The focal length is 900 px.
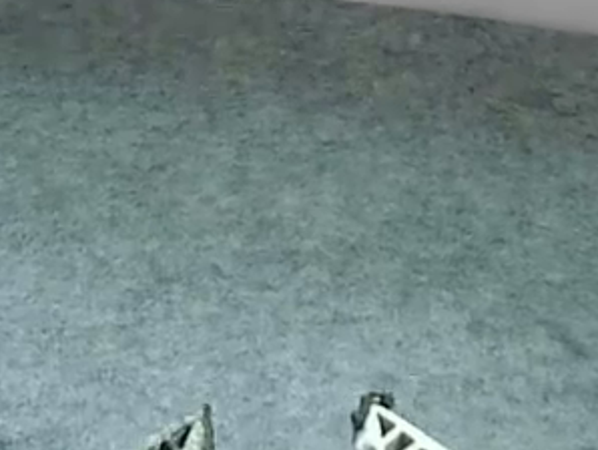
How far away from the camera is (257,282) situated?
1.028ft

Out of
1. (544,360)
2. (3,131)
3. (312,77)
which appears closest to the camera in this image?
(544,360)

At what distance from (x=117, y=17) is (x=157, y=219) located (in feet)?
0.516

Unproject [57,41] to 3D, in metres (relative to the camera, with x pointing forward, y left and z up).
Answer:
(0.431, 0.115, 0.087)

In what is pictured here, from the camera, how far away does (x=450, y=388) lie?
282 mm

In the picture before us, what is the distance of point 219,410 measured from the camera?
270 mm

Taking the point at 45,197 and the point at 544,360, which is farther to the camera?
the point at 45,197

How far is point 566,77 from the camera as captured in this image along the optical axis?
424mm

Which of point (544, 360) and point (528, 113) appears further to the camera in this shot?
point (528, 113)

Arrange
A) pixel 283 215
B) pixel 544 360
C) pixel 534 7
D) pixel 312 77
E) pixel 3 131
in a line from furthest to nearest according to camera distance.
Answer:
pixel 534 7 → pixel 312 77 → pixel 3 131 → pixel 283 215 → pixel 544 360

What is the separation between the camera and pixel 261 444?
0.857 feet

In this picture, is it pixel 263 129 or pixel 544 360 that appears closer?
pixel 544 360

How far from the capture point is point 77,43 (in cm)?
43.0

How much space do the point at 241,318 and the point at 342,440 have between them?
0.189 feet

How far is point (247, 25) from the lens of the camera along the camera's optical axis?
450 mm

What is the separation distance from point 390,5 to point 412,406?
0.845 ft

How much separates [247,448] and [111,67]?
0.220 m

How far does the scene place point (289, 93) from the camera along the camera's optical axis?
0.406 meters

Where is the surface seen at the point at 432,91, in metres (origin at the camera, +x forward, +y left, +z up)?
(0.411, -0.059, 0.059)

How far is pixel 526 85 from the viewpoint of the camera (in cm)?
41.9

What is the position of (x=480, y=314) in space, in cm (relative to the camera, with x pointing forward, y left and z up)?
(30.7, -6.1, -3.0)

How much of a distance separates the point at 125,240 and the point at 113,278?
0.020 m

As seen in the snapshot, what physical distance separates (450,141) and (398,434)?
0.887 ft
